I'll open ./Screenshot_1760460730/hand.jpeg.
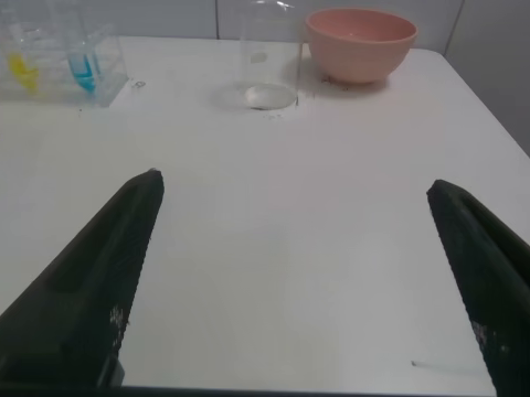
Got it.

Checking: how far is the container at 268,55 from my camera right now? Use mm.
444 mm.
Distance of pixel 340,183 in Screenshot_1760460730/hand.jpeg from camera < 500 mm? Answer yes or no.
Yes.
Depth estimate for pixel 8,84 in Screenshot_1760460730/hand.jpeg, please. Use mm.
448 mm.
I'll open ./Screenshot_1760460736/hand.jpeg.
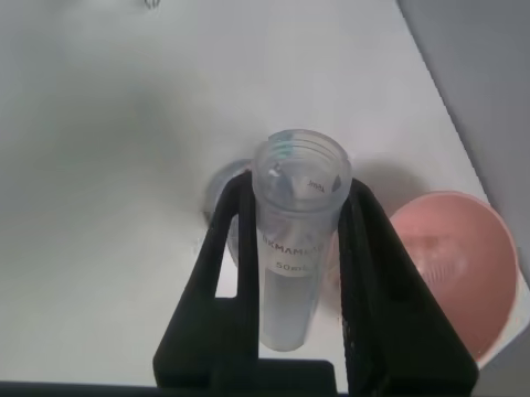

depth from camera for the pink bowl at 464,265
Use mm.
320 mm.
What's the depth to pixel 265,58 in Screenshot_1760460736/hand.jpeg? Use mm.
295 mm.
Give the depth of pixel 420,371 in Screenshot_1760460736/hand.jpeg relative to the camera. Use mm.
64 mm.
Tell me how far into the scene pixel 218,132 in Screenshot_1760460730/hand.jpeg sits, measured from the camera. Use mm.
406 mm.
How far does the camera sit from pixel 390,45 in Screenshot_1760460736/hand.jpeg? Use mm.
325 mm.
